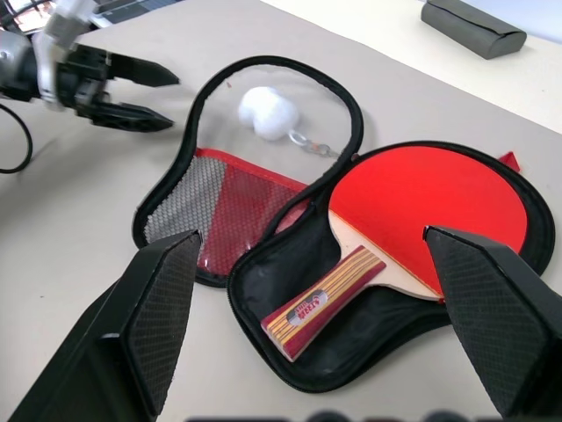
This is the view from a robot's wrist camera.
Query: Does the striped wooden handle fail to be farther from the lens than the white pom-pom?
1: yes
2: no
Result: 1
Query: If objects were handed over in order from the top of the image to the bottom, which of the striped wooden handle or the white pom-pom would be handed over first?
1: the white pom-pom
2: the striped wooden handle
Result: 1
